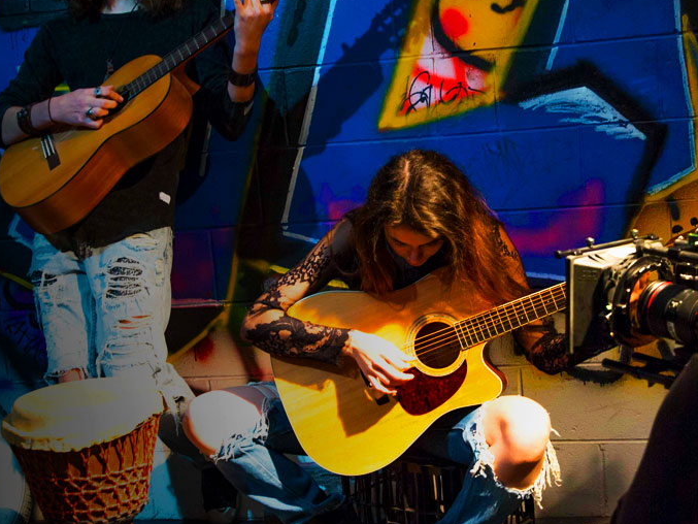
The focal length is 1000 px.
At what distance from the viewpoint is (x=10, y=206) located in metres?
3.74

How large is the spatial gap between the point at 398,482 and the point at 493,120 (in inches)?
51.3

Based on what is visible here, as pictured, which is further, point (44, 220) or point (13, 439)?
point (44, 220)

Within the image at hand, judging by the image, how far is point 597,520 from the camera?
3.51m

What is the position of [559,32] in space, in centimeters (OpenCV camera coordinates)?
(72, -78, 339)

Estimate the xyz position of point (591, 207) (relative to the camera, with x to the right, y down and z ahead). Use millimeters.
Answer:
(842, -187, 3441)

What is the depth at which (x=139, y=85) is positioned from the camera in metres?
3.37

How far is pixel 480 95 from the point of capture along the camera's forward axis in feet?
11.4

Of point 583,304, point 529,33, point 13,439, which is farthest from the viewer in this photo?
point 529,33

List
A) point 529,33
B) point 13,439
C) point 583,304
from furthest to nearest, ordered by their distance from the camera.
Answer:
point 529,33, point 13,439, point 583,304

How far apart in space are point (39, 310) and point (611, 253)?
2397 millimetres

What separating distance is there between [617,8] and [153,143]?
163 centimetres

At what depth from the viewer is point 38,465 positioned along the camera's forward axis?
2.77 meters

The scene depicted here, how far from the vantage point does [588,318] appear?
6.50 ft

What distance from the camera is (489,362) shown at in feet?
9.49

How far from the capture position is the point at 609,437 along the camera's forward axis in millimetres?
3521

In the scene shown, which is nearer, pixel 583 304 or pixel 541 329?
pixel 583 304

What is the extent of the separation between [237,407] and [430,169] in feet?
3.03

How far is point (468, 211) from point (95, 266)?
1436 millimetres

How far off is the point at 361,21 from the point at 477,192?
75 centimetres

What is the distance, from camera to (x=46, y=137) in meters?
3.50

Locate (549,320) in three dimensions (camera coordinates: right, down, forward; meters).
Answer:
(0.59, 0.17, 2.92)
